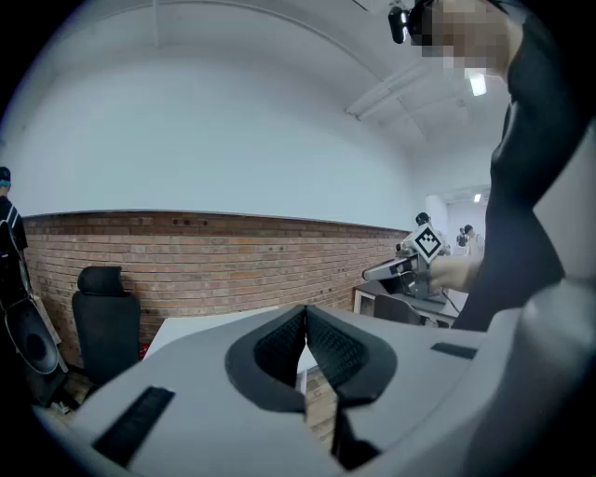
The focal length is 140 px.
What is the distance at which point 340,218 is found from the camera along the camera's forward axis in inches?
46.55

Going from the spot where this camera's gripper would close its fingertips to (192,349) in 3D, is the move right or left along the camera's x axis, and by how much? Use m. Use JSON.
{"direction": "left", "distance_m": 0.058}

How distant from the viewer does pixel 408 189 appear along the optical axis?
201.4 cm

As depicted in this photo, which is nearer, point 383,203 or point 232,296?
point 232,296

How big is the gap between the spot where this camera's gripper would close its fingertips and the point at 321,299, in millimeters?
1293

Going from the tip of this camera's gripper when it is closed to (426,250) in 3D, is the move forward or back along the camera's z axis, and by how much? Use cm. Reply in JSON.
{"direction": "forward", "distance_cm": 13.1}

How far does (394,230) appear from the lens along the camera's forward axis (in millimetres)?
1964

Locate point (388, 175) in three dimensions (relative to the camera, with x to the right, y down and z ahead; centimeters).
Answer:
(123.1, -86.5, 166.0)

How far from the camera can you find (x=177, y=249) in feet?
2.381

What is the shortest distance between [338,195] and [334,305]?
1087mm

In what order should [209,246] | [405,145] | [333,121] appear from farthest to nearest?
1. [405,145]
2. [333,121]
3. [209,246]

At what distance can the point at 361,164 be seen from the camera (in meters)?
1.356

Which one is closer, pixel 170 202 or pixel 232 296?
pixel 170 202

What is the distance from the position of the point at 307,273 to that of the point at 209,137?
1.238 m

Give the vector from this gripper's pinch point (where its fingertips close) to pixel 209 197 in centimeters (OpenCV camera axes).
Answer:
(-52.3, -28.8, 59.5)

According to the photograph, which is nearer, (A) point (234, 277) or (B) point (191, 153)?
(B) point (191, 153)

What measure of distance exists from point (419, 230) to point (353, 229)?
125.7 cm

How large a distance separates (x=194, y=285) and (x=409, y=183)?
10.608ft

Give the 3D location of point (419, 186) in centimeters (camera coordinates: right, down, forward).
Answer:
(227.8, -97.8, 210.9)

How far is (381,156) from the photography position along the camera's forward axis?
5.212ft

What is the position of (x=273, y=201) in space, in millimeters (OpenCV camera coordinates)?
(-171, -239, 894)

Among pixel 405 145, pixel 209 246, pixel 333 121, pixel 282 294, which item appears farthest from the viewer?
pixel 405 145

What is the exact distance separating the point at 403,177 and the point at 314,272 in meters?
2.208

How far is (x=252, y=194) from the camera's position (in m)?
0.827

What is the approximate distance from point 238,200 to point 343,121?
142.0 centimetres

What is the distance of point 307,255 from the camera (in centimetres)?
119.0

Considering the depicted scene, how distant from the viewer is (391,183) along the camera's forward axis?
66.43 inches
